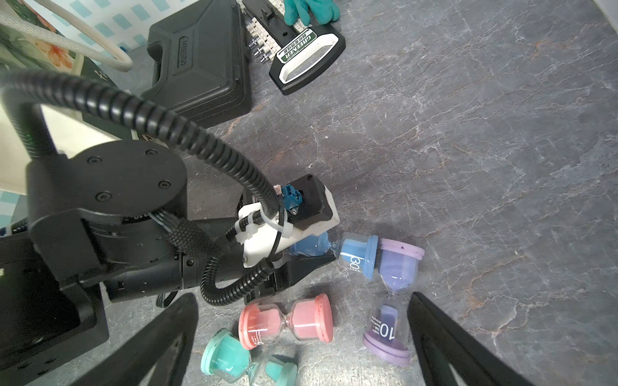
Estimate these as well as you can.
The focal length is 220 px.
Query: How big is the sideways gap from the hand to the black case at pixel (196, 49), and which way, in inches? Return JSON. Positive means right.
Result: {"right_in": -7.4}
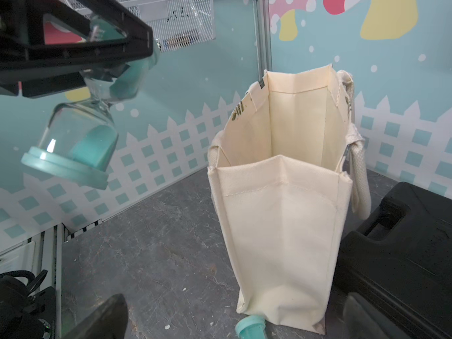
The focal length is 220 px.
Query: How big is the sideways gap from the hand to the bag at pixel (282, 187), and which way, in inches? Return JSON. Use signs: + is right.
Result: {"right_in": 1.7}
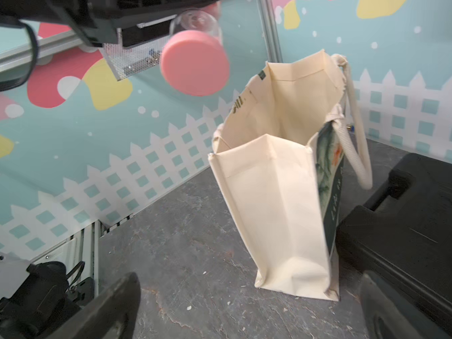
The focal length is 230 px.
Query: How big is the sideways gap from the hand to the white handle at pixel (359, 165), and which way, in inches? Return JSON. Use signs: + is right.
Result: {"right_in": 5.0}
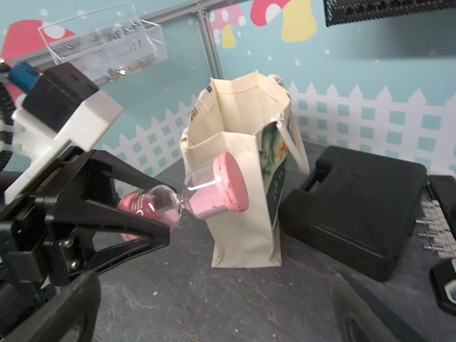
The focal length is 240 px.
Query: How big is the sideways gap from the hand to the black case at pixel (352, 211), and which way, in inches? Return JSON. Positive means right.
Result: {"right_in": 9.1}
